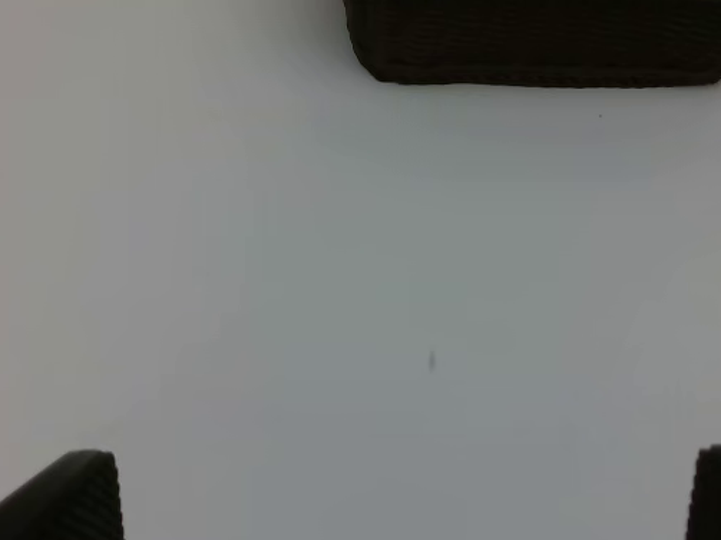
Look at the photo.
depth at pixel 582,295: 0.448m
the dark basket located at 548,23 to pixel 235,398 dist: 0.263m
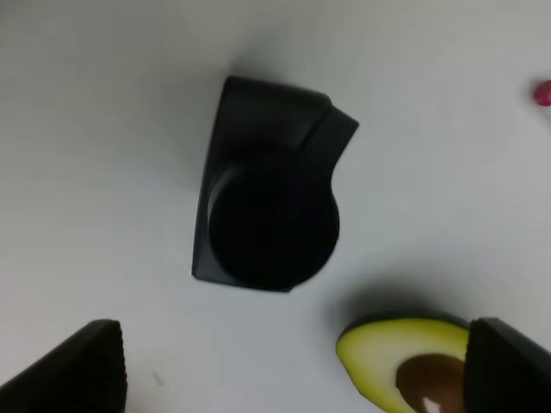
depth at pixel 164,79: 0.270m
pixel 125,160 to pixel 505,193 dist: 0.213m
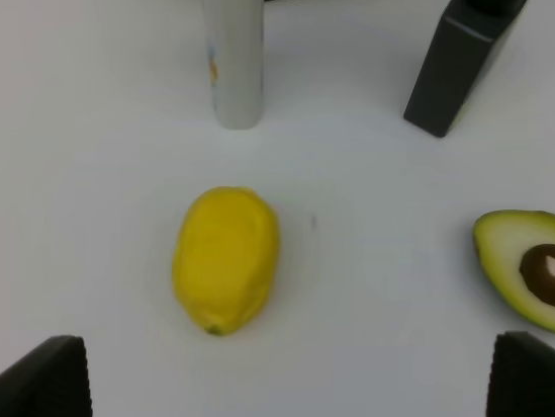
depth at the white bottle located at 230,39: 0.337m
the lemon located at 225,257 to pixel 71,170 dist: 0.153m
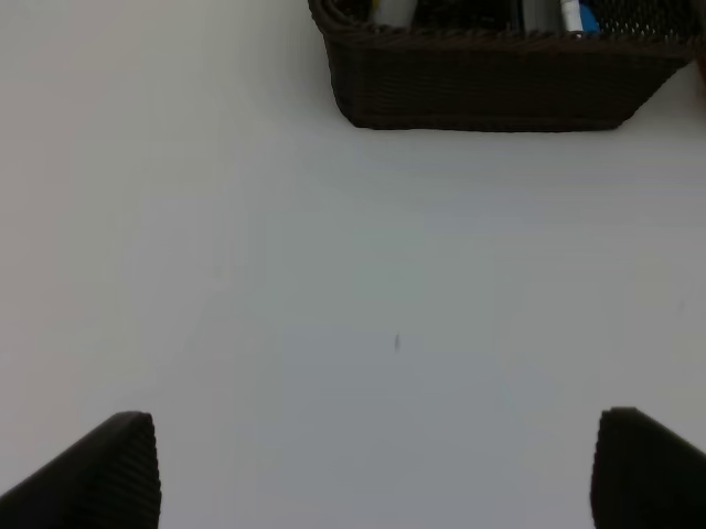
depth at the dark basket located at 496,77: 0.474m
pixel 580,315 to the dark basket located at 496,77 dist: 0.175m
